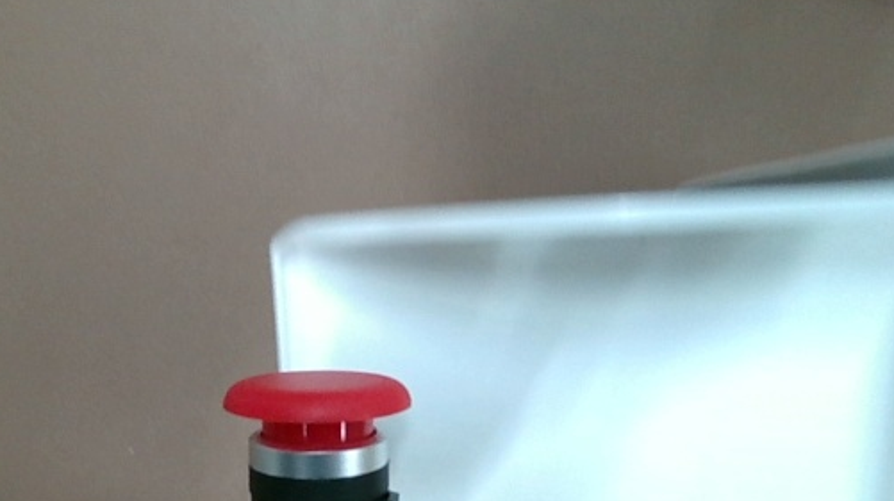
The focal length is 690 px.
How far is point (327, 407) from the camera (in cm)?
13.7
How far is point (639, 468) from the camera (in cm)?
24.6
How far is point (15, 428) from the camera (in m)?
0.357
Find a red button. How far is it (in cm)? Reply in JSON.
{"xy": [309, 409], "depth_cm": 13.6}
